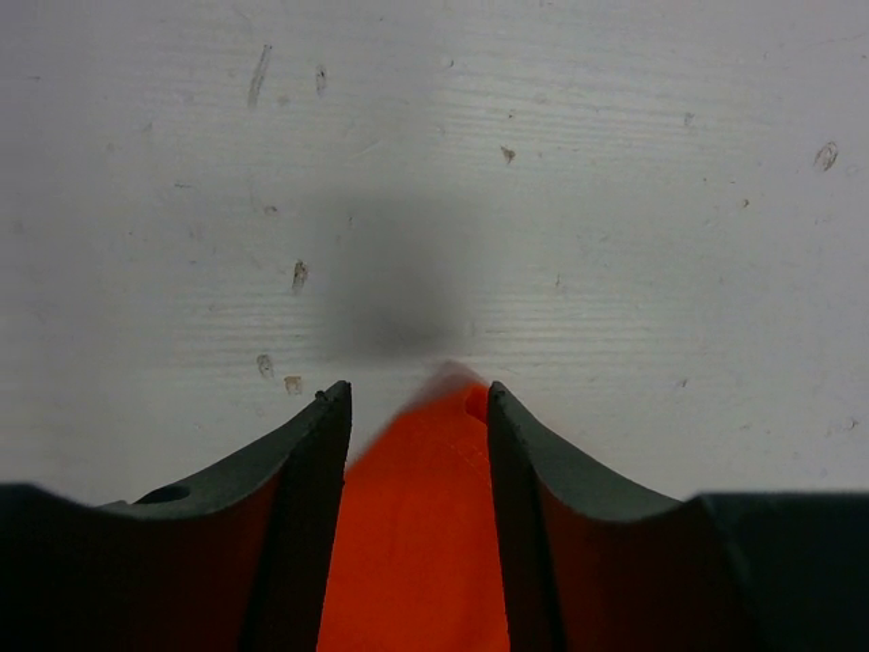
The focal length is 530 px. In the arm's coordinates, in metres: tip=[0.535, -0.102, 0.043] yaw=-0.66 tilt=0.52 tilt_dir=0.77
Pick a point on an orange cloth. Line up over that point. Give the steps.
Orange cloth: at (414, 573)
Going straight down, the gripper lands at: (410, 378)
Gap right in the image ≈ 0.001 m
Gap up in the image ≈ -0.084 m
Image right, in the arm's axes = (cos(yaw), sin(yaw)) = (cos(-0.66), sin(-0.66)) = (0.790, -0.613)
Image up, in the arm's axes = (-sin(yaw), cos(yaw)) = (0.613, 0.790)
Move = gap right * image right + gap up * image up = 0.001 * (0.790, -0.613) + (-0.084) * (0.613, 0.790) = (-0.051, -0.067) m
Target = tip + move = (0.535, -0.102) + (-0.051, -0.067) = (0.484, -0.169) m
Distance to move = sqrt((-0.051)^2 + (-0.067)^2) = 0.084 m
Already lined up (within 0.02 m)? 0.084 >= 0.02, so no
